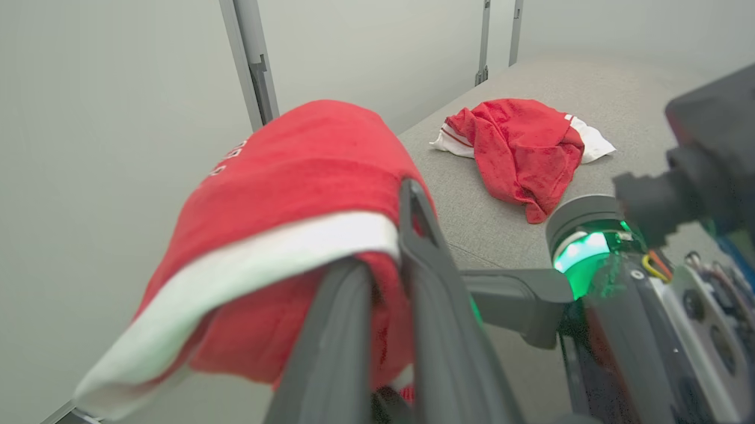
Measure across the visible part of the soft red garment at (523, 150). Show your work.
Actual span ≈ 13.4 cm
Endpoints: (482, 177), (569, 123)
Span in pixels = √((569 − 482)² + (177 − 123)²) = 102 px
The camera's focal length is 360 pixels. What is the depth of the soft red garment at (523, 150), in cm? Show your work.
Depth = focal length × actual span ÷ span in pixels = 360 × 13.4 ÷ 102 = 47.3 cm
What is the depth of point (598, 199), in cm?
15.6
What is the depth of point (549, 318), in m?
0.120
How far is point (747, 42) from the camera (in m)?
1.037
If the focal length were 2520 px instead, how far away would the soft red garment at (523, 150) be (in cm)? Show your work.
Depth = focal length × actual span ÷ span in pixels = 2520 × 13.4 ÷ 102 = 331.1 cm
